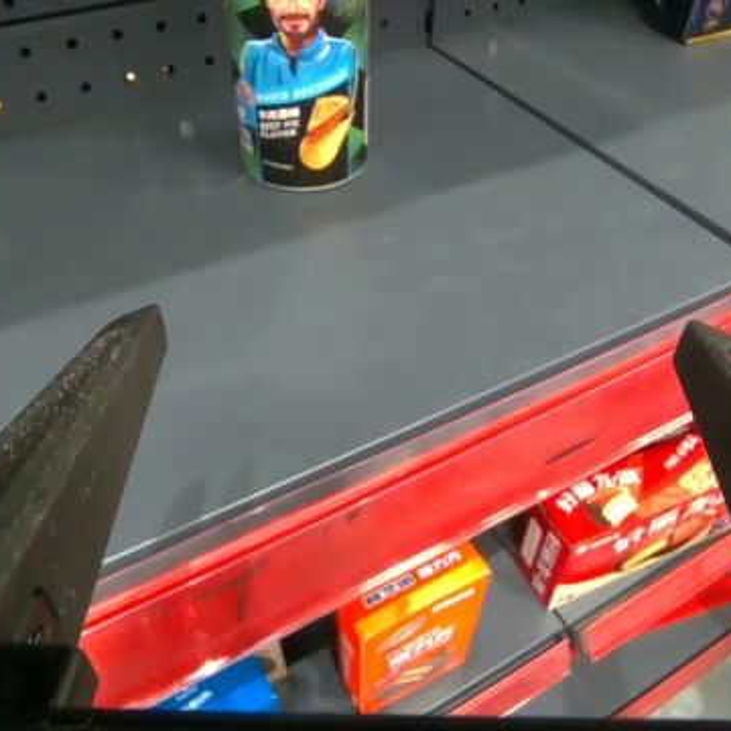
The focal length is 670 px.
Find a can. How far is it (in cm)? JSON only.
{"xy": [297, 39], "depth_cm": 29.7}
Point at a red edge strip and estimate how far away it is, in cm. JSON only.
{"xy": [537, 677], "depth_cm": 56.3}
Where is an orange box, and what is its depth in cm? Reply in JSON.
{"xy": [405, 630], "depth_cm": 42.2}
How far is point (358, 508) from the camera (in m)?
0.23
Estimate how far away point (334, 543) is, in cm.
23.0
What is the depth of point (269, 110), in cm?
31.7
